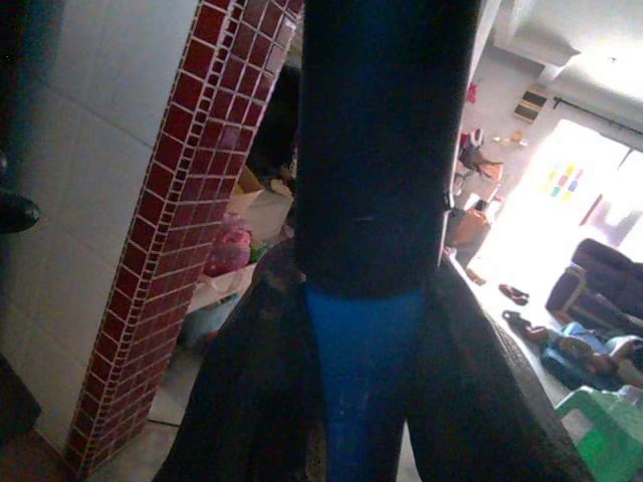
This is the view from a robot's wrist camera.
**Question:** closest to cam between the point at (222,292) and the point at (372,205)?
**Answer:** the point at (372,205)

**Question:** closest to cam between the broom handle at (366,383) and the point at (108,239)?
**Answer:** the broom handle at (366,383)

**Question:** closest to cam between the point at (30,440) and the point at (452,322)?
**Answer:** the point at (452,322)

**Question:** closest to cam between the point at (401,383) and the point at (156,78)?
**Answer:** the point at (401,383)

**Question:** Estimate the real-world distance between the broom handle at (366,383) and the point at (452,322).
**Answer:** 19 millimetres

